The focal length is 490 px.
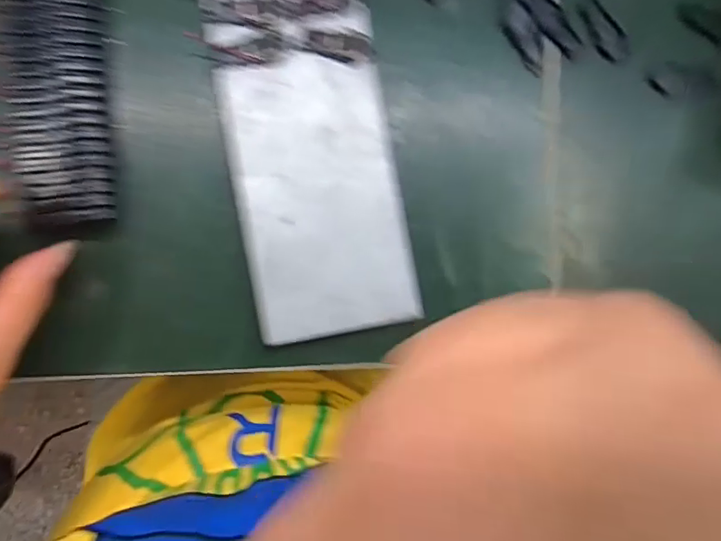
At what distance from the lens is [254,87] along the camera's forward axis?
239 mm

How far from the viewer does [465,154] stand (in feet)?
0.890

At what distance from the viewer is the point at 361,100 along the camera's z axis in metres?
0.251

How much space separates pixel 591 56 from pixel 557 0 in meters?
0.036

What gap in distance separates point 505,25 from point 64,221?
0.249m

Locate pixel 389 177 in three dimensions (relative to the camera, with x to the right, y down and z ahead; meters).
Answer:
(0.014, -0.049, 0.254)

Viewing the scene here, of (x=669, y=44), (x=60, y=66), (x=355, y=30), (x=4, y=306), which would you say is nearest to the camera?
(x=4, y=306)

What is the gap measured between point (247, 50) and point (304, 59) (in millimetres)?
29

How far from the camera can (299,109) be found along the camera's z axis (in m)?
0.245

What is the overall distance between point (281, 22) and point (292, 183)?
0.266 ft

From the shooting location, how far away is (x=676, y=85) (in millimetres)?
287

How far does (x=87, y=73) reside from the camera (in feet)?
0.727

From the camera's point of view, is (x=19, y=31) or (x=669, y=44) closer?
(x=19, y=31)

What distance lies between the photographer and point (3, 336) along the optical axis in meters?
0.195

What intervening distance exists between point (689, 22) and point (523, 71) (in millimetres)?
108

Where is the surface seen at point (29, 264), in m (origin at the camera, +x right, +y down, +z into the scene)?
(-0.142, -0.003, 0.200)

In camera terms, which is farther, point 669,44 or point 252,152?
point 669,44

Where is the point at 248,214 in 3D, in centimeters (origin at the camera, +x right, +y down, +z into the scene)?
(-5.7, -2.9, 24.0)

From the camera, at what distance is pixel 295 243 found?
0.246 meters

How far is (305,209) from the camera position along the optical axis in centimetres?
24.7

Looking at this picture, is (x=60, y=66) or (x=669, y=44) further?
(x=669, y=44)

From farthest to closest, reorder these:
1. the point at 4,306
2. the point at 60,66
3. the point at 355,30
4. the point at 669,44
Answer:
the point at 669,44
the point at 355,30
the point at 60,66
the point at 4,306

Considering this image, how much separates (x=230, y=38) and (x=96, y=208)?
0.106 metres
